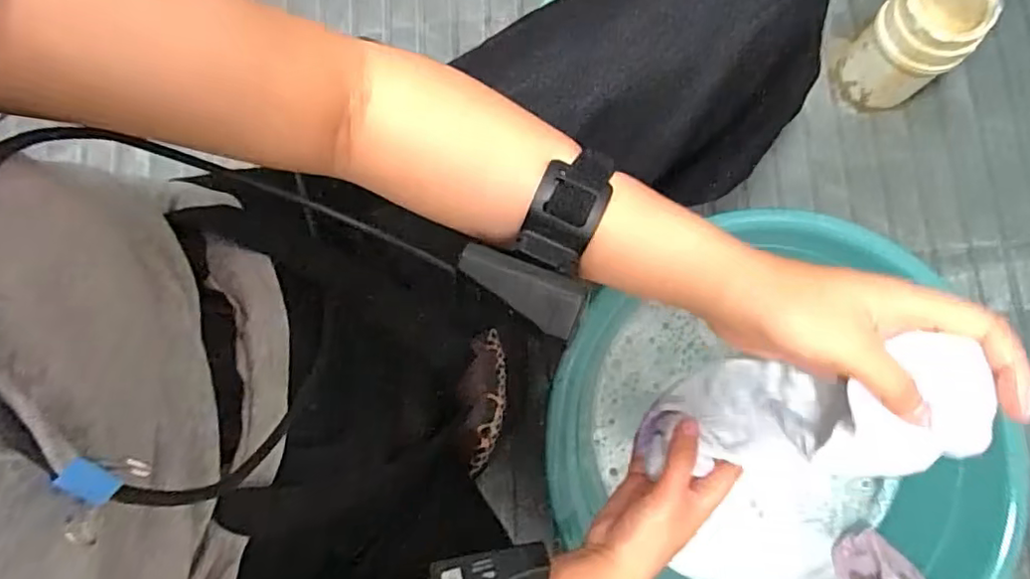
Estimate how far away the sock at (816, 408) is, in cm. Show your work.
Endpoints: (635, 444), (996, 391)
Real size ~ 23.1 cm
Apparent size = sqrt((996 - 635)**2 + (444 - 391)**2) = 365 px
Focal length ~ 600 px
Depth = focal length * real size / apparent size = 600 * 23.1 / 365 = 38.0 cm
